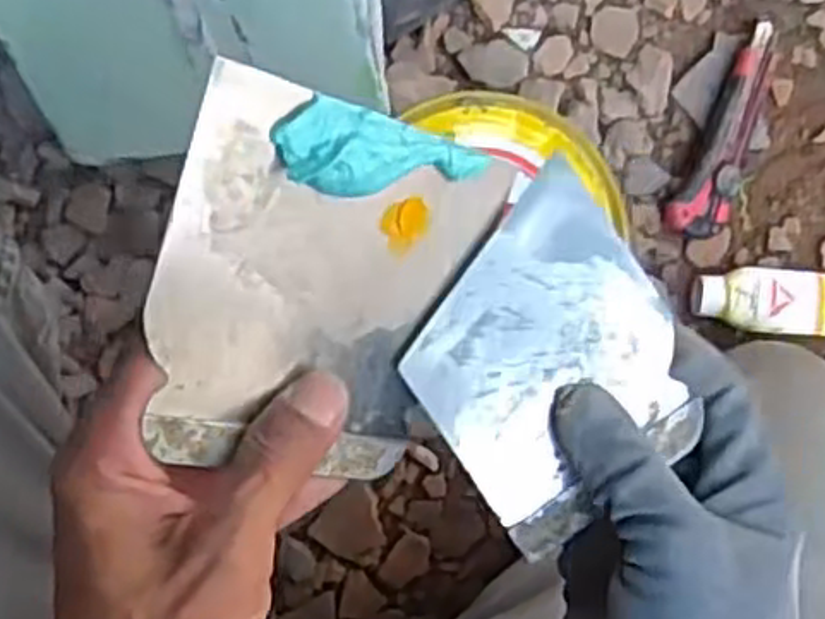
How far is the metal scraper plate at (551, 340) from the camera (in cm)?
37.7
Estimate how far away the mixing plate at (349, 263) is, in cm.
34.4
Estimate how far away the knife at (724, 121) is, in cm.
72.4
